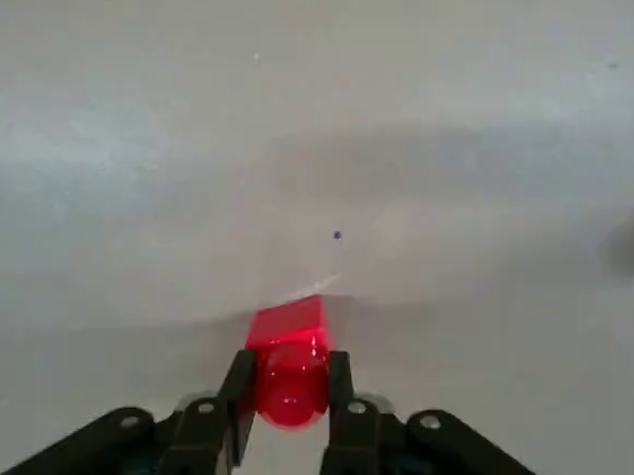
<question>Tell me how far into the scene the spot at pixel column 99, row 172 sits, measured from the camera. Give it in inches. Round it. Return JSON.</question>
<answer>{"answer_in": 7}</answer>
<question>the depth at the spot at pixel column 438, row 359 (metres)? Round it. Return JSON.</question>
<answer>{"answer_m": 0.20}</answer>
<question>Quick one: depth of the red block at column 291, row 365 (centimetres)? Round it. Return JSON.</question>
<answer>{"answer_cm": 15}</answer>
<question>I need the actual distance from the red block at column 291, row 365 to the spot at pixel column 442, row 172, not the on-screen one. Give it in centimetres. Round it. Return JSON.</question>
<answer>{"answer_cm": 11}</answer>
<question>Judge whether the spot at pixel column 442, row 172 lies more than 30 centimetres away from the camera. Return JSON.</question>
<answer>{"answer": false}</answer>
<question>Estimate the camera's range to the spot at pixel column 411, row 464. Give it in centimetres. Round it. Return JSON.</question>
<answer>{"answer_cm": 10}</answer>
